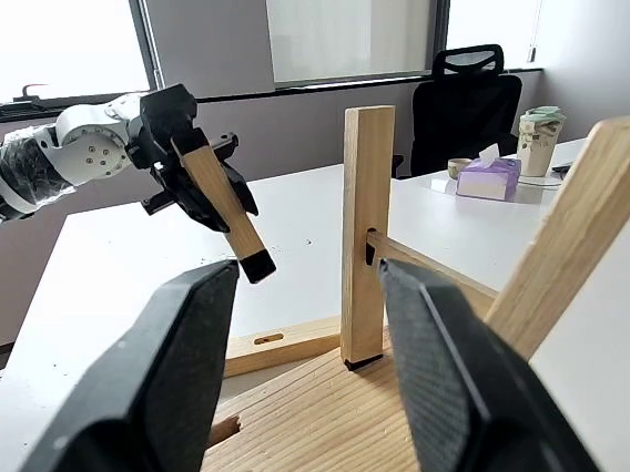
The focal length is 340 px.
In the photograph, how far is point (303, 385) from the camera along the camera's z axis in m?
0.267

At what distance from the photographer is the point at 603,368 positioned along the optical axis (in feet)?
0.936

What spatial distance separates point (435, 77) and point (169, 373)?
1.750 meters

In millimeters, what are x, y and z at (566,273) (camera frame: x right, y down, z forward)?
(103, 15, 135)

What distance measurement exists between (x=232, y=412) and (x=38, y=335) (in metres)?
0.288

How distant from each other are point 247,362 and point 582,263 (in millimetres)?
265

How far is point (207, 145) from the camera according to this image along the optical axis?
28.6 cm

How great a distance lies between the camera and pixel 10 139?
0.331 metres

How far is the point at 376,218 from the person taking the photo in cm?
25.5

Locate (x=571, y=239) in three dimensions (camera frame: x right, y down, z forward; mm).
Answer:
(101, 2, 131)

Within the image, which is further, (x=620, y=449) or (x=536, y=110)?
(x=536, y=110)

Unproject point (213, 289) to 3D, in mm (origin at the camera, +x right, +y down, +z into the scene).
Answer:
(-25, 14, 85)

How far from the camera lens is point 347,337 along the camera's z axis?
0.919 ft

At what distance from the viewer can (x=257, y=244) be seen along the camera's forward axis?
295mm

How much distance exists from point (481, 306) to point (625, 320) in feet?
0.914

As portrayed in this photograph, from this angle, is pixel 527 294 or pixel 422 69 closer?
pixel 527 294

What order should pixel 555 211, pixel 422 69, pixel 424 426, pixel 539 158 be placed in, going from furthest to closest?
pixel 422 69 > pixel 539 158 > pixel 555 211 > pixel 424 426

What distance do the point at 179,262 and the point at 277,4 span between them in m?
1.283

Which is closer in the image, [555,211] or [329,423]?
[555,211]

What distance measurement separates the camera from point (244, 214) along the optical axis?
0.294 m

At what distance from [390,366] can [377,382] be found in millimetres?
22

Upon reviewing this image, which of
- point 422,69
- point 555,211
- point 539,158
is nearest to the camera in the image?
point 555,211

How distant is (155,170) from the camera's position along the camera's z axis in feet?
1.008
